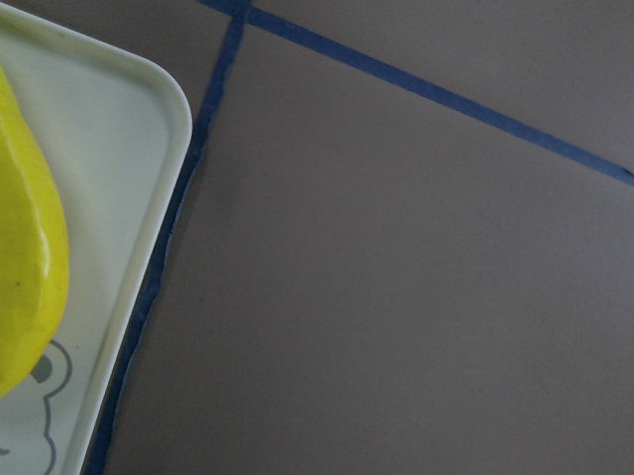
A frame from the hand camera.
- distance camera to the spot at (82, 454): 257 mm
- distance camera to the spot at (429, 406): 311 mm
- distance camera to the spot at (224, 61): 260 mm
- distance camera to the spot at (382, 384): 302 mm
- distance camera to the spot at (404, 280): 299 mm
